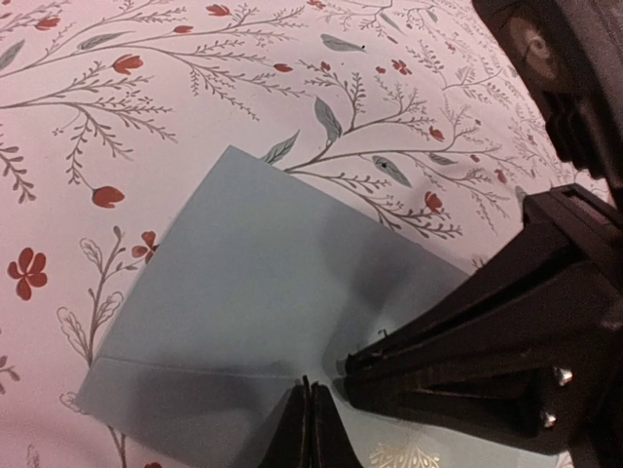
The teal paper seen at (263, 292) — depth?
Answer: 0.109 meters.
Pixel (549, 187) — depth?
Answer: 0.218 meters.
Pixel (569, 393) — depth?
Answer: 0.060 meters.
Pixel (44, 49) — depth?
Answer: 0.117 meters.
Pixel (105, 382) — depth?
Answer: 0.080 meters.
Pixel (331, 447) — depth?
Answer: 0.061 meters.
